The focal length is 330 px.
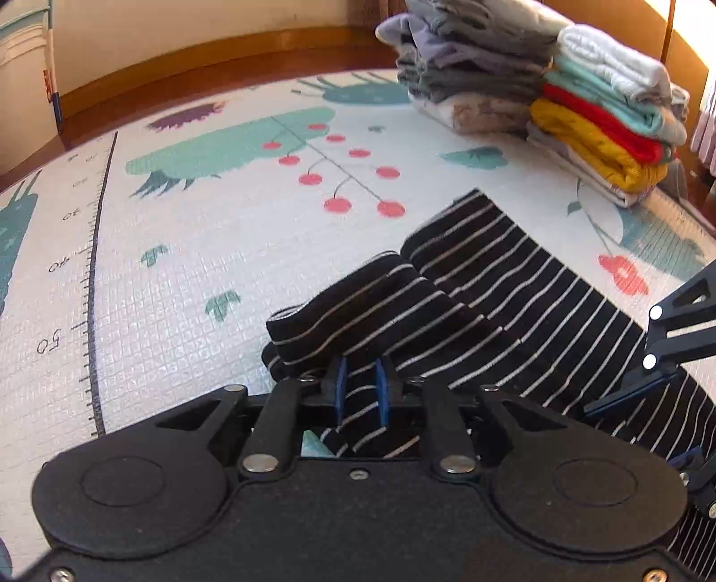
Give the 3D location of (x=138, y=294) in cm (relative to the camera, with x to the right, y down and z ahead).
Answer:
(-16.2, 0.4, 20.6)

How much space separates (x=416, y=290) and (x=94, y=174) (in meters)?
0.480

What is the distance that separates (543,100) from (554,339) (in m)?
0.376

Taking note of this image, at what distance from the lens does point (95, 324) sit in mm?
185

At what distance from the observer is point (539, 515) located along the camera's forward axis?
0.131 ft

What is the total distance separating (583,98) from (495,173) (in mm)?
179

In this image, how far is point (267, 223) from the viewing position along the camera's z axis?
10.31 inches

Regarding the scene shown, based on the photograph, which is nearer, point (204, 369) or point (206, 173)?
point (204, 369)

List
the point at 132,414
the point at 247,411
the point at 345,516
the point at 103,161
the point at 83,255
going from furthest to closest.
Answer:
1. the point at 103,161
2. the point at 83,255
3. the point at 132,414
4. the point at 247,411
5. the point at 345,516

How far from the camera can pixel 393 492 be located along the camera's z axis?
0.168ft

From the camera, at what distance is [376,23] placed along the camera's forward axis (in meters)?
1.041

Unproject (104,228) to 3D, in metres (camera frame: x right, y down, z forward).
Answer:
(-0.259, -0.061, 0.260)

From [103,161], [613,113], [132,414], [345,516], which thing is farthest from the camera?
[103,161]

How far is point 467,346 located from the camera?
16.5 cm

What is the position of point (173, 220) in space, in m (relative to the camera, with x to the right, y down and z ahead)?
(-0.170, -0.062, 0.266)

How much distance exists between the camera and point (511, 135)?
1.442ft

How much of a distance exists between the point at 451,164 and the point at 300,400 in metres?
0.329

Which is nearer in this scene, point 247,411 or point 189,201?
point 247,411

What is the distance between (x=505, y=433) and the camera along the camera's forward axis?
67mm

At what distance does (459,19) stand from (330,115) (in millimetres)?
236

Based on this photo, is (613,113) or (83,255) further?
(613,113)

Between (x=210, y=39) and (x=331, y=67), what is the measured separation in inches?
23.55

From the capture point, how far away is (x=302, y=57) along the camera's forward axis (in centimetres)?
92.5
